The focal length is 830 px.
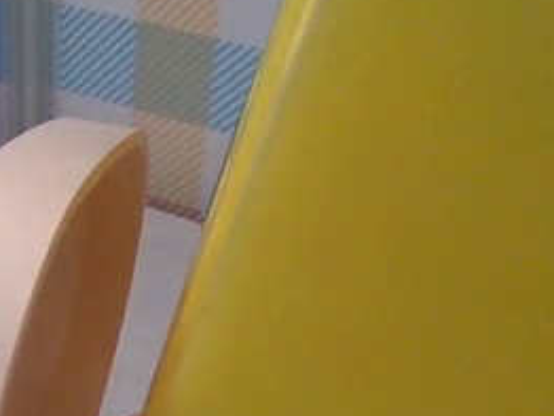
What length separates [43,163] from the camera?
7.8cm

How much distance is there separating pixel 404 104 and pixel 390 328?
0.034 feet

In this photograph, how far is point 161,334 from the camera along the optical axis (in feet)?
2.046

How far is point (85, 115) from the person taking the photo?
900 mm

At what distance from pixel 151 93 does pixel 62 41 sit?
11.4 centimetres

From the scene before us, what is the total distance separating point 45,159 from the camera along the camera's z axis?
0.079m

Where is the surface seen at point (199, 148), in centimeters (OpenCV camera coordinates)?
(-7.9, -5.8, 85.6)

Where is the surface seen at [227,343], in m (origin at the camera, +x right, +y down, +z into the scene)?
(-0.003, 0.007, 0.042)

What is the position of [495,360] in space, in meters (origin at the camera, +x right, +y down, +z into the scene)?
(0.010, 0.007, 0.038)

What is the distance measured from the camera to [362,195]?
37 millimetres

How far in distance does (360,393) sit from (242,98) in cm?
78.9

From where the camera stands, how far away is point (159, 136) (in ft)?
2.857

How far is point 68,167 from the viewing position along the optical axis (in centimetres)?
7.7

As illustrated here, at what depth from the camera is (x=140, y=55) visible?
85.1 cm

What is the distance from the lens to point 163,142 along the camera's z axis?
0.871m

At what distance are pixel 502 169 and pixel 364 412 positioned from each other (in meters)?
0.014
